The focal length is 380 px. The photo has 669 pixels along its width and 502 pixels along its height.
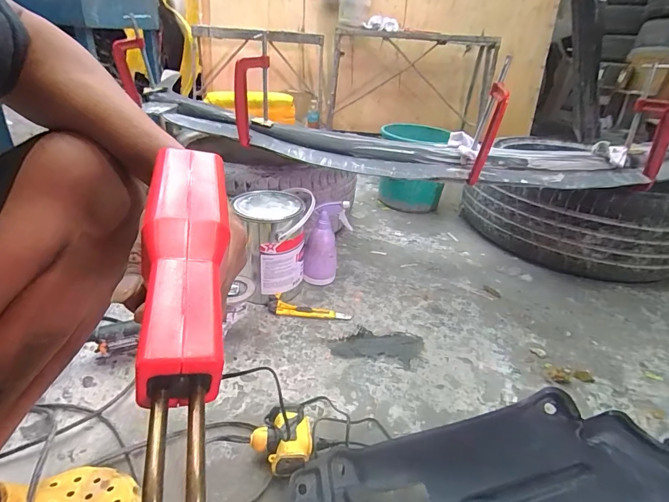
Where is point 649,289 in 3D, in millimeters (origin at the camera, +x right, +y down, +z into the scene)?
(843, 103, 1032)

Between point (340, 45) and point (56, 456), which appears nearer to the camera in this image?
point (56, 456)

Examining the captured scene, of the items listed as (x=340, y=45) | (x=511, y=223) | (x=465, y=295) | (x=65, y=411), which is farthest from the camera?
(x=340, y=45)

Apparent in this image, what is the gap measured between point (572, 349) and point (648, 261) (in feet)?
1.329

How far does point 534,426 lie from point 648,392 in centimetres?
38.7

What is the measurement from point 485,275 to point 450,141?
0.384m

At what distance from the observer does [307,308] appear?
835 mm

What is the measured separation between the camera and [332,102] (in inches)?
83.08

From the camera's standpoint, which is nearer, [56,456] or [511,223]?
[56,456]

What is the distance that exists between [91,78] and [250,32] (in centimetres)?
196.8

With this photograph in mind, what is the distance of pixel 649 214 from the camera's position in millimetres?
948

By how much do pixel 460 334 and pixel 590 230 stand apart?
0.481 m

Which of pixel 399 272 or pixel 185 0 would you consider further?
pixel 185 0

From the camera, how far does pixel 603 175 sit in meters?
0.863

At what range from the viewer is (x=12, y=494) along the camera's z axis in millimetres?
404

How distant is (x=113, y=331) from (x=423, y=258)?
30.98 inches

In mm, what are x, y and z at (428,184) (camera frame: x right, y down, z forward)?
(333, -238, 1343)

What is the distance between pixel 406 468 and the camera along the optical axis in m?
0.504

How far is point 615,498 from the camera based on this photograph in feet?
1.495

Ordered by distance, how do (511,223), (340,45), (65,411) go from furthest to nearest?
(340,45) > (511,223) > (65,411)

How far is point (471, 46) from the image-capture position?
2.059 meters

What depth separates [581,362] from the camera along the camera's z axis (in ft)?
2.528

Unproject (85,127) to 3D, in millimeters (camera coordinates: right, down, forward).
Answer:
(-217, -108, 321)
